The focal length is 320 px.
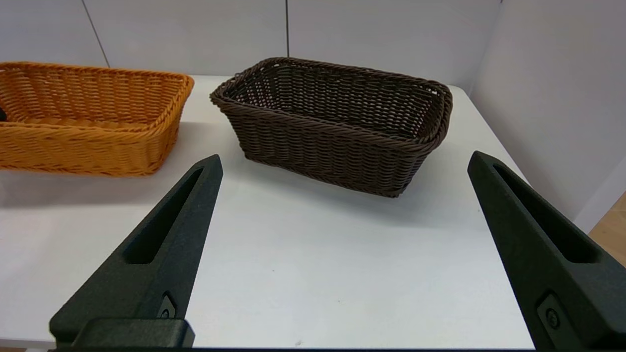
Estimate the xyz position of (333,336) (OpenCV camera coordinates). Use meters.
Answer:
(0.016, 0.129, 0.257)

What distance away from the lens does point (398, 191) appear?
1.228 ft

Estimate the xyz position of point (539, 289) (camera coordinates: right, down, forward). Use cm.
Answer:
(5.7, 2.8, 7.9)

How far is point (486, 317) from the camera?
268 millimetres

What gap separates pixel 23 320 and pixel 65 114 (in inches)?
14.32

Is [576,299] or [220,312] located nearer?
[576,299]

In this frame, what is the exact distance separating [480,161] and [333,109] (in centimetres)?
41.8

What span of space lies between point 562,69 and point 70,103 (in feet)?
2.355

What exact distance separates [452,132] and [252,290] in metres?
0.392

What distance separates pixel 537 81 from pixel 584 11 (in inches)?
3.95

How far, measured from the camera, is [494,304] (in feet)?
0.914

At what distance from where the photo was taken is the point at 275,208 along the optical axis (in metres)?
0.372

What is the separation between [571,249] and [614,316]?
2.4cm

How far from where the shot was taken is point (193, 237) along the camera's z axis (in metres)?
0.093

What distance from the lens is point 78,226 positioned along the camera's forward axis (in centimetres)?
34.9

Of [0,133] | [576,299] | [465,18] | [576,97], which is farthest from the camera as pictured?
[465,18]

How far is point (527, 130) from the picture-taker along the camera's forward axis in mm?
489

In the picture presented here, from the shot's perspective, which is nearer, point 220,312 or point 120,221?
point 220,312

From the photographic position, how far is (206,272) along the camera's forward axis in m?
0.304

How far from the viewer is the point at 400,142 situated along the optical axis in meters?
0.314

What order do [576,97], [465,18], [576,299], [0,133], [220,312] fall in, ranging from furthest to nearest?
[465,18], [576,97], [0,133], [220,312], [576,299]

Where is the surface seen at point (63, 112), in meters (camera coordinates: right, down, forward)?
(-0.399, -0.102, 0.511)

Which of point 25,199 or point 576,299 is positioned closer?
point 576,299
